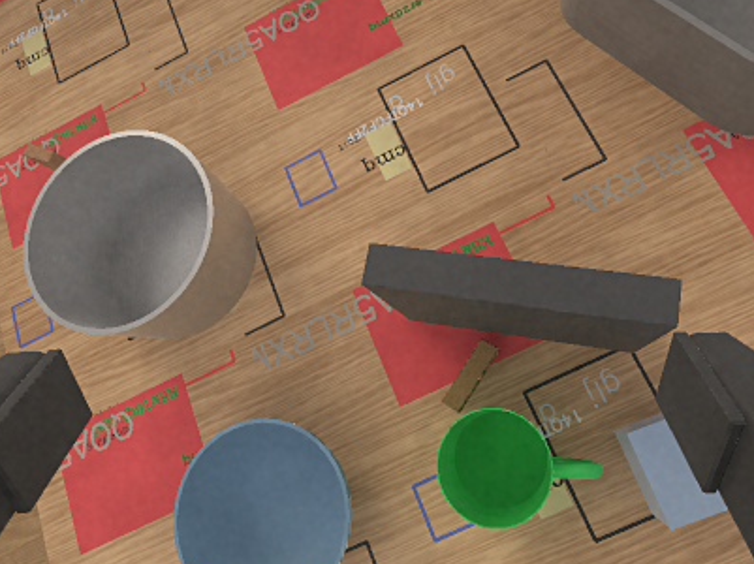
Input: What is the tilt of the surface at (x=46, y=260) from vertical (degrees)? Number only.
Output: 4
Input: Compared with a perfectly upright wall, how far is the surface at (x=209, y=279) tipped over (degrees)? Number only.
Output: 5
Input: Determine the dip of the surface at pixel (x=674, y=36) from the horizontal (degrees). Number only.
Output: 90
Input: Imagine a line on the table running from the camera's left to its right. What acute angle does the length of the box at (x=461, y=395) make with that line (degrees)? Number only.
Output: 55
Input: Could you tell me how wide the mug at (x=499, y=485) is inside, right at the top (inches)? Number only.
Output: 3
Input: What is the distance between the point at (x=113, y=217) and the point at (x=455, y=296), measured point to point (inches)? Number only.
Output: 15
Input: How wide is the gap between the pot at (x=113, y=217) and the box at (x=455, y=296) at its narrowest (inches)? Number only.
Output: 6
